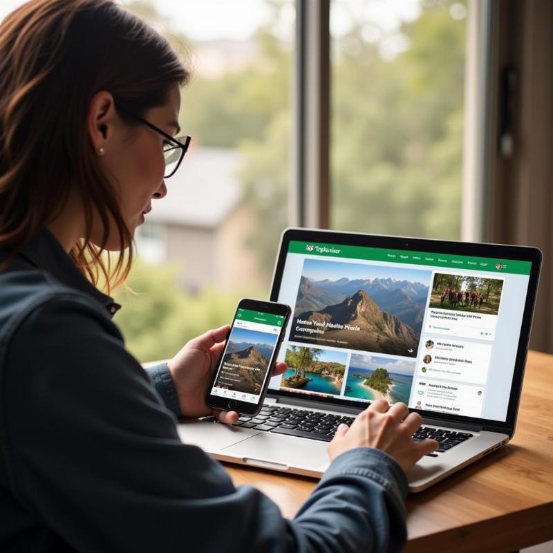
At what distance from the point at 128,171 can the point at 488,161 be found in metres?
2.14

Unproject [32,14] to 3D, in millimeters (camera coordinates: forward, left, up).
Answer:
(809, 259, 278)

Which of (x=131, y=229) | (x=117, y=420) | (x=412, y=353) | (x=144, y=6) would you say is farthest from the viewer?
(x=144, y=6)

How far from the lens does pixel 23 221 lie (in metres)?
0.75

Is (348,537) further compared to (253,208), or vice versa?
(253,208)

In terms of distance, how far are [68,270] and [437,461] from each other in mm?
523

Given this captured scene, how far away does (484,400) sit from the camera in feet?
3.63

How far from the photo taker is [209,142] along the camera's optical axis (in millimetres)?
2475

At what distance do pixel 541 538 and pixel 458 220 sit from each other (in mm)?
2085

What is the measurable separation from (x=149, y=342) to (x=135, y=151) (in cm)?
166

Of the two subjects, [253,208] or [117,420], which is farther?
[253,208]

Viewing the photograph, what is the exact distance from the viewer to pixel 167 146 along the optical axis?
933 mm

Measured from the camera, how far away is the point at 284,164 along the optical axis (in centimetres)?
245

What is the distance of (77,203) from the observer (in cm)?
80

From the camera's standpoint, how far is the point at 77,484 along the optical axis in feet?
2.09

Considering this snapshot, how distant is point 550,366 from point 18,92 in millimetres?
1198

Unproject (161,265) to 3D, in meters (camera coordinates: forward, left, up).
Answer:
(2.60, 0.39, 0.04)

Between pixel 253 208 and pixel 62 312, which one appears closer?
pixel 62 312

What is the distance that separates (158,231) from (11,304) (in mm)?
1985

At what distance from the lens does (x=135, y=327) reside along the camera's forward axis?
8.09ft

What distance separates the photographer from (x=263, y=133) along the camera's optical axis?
2.50m

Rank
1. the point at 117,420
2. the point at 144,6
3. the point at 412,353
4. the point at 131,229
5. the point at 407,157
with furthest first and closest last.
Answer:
the point at 407,157, the point at 144,6, the point at 412,353, the point at 131,229, the point at 117,420

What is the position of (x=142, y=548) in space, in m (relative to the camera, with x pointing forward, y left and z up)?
(0.66, 0.12, -0.23)
